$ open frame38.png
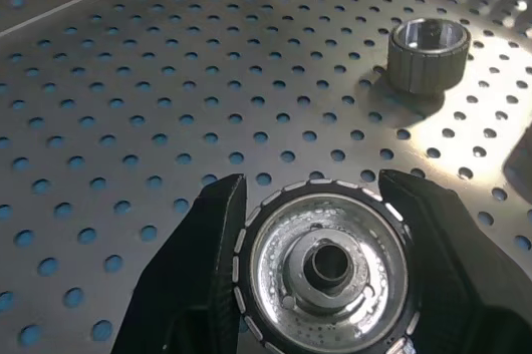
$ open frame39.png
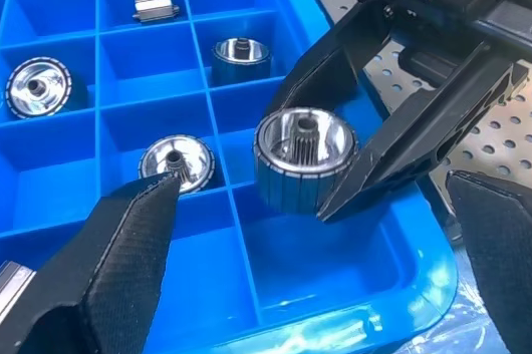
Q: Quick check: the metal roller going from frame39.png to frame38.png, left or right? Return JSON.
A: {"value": "right"}
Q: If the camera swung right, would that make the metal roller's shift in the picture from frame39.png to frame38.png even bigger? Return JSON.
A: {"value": "no"}
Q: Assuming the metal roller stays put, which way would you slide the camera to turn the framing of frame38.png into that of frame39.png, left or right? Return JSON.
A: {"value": "right"}
